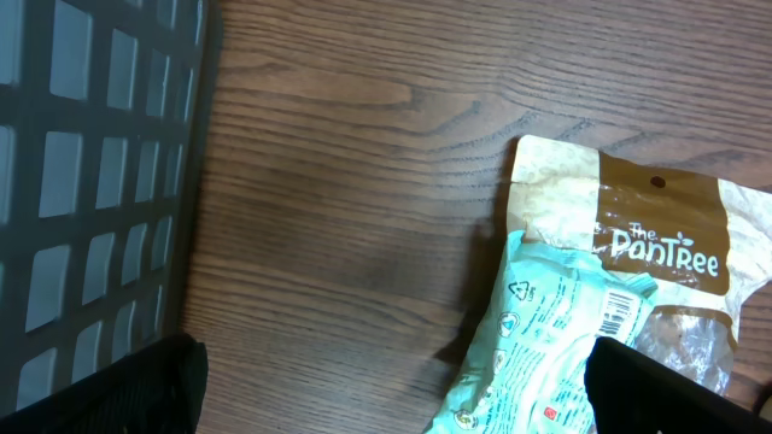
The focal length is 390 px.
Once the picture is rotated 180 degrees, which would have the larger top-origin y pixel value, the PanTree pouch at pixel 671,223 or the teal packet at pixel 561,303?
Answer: The PanTree pouch
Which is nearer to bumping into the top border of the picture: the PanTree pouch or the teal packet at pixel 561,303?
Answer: The PanTree pouch
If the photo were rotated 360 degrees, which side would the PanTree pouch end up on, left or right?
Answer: Right
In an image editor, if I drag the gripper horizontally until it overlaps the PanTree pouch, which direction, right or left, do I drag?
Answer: Right
